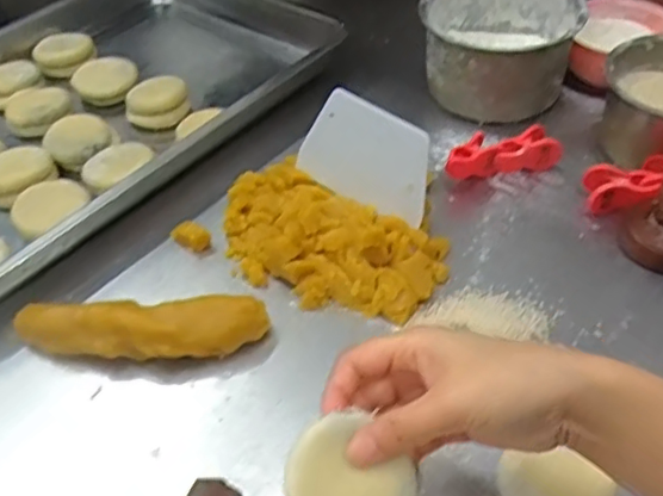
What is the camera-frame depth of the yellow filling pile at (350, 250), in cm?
55.5
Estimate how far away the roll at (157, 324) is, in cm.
49.8
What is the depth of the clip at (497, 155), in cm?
61.8
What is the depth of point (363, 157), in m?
0.57
